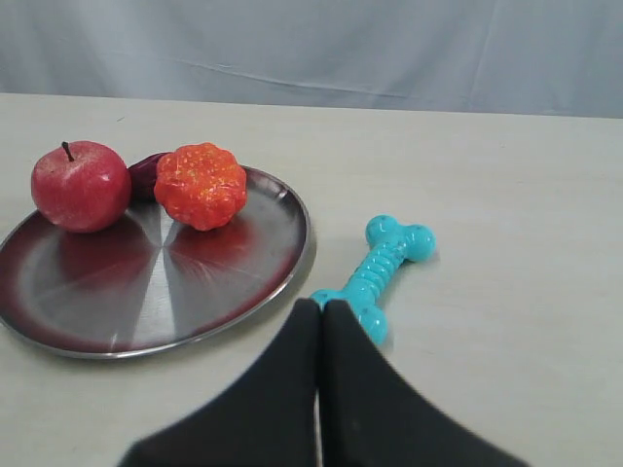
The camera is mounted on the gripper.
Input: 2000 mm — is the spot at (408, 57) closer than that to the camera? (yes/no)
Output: yes
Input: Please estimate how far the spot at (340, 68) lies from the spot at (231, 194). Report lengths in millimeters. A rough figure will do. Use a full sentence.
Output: The direct distance between the spot at (340, 68) and the spot at (231, 194) works out to 713 mm.
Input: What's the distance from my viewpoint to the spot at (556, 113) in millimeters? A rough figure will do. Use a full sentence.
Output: The spot at (556, 113) has a depth from the camera of 1019 mm.
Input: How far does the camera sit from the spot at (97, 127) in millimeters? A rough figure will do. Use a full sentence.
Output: From where the picture was taken, the spot at (97, 127) is about 646 mm away.
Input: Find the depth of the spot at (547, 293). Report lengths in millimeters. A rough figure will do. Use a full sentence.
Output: The spot at (547, 293) lies at roughly 371 mm from the camera.
